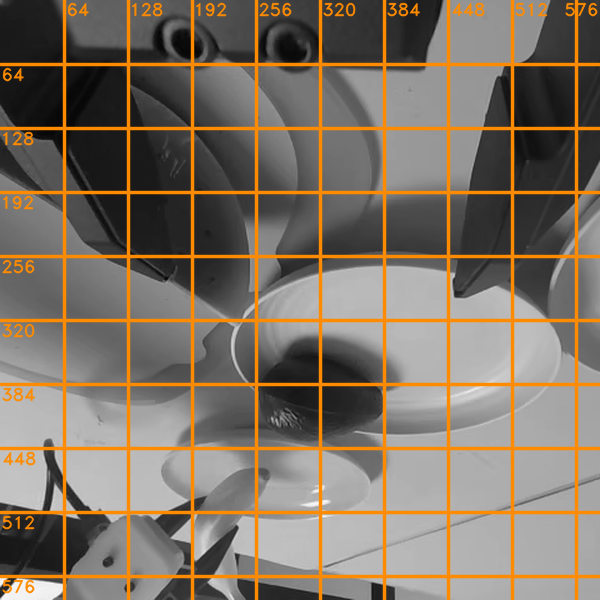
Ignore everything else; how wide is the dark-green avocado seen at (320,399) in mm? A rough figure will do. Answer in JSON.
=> {"estimate_mm": 51}
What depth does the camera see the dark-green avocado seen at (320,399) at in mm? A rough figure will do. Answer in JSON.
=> {"estimate_mm": 303}
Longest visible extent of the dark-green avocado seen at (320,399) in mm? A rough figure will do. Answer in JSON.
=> {"estimate_mm": 82}
